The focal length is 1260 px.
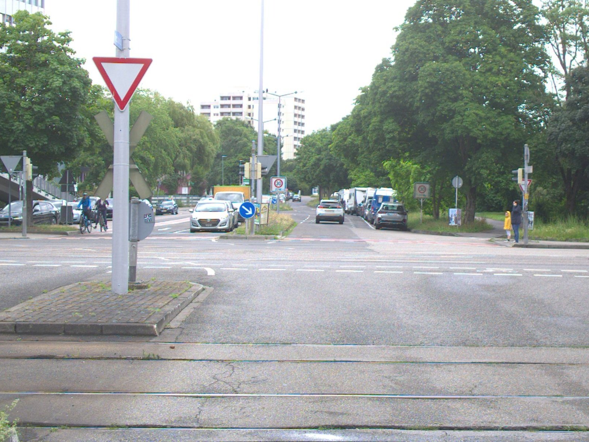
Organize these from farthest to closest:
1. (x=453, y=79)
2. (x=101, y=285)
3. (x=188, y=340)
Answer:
(x=453, y=79), (x=101, y=285), (x=188, y=340)

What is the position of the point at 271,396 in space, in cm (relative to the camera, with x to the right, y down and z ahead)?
(-18, 137, 996)

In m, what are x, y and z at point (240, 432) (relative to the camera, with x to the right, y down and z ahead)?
(-0.35, 1.39, 8.33)

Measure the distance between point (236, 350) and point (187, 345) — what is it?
2.48 ft

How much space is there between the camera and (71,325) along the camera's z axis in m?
13.7

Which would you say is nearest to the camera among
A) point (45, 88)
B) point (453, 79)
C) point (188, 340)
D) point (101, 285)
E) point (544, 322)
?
point (188, 340)

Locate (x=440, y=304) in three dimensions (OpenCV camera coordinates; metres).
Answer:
(1.97, 1.12, 17.02)

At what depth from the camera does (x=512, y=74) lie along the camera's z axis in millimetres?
64304

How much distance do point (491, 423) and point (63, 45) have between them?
45719 millimetres

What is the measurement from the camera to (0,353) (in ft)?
40.2

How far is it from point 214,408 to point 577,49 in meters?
64.3

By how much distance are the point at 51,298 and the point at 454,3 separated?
52.7 m

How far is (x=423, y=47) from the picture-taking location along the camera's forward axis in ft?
217

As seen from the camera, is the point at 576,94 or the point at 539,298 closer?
the point at 539,298

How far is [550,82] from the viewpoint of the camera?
69.6 meters

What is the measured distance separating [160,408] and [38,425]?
107 centimetres

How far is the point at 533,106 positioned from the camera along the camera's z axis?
215ft

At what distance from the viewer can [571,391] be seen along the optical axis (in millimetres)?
10356

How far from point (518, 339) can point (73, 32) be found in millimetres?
40335

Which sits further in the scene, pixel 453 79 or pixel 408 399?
pixel 453 79

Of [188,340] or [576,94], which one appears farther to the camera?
[576,94]

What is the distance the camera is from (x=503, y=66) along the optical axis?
6453 cm

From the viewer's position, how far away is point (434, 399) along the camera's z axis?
32.2 ft
